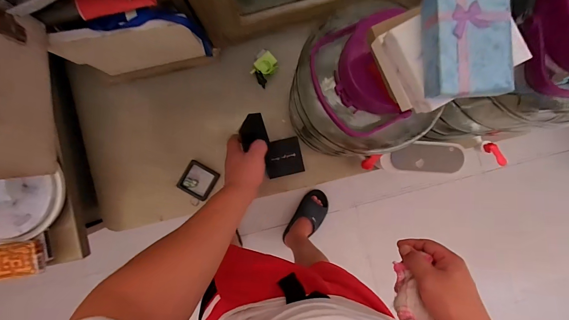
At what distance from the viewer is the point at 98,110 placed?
0.642m

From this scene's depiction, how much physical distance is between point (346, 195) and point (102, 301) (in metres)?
1.138

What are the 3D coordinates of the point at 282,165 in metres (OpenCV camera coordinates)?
(-0.003, 0.012, 0.672)

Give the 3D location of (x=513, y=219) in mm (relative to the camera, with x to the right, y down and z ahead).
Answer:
(1271, 332, 1696)

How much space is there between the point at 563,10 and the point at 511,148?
1513 millimetres

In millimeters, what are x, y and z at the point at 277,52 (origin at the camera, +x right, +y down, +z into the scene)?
(-15, -236, 667)

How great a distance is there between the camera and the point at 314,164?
0.674m

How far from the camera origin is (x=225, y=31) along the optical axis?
595 mm

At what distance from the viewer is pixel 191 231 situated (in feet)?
1.284

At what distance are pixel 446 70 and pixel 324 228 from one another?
1.211 meters

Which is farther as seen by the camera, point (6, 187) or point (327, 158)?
point (327, 158)

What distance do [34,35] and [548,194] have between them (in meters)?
2.042

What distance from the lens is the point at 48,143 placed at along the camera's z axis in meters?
0.398

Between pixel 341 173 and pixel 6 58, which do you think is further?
pixel 341 173

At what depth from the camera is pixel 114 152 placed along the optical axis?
0.674m

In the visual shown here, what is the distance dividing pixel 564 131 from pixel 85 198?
1876 mm

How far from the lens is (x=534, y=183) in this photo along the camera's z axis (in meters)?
1.579

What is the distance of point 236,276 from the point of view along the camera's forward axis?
580 mm

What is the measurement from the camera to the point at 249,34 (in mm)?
632

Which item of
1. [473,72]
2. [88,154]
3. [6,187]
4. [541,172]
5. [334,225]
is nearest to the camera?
[473,72]

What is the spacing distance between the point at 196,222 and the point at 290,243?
834 mm

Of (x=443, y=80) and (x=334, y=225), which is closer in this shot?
(x=443, y=80)

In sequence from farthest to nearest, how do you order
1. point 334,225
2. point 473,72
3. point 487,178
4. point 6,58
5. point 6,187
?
1. point 487,178
2. point 334,225
3. point 6,187
4. point 6,58
5. point 473,72
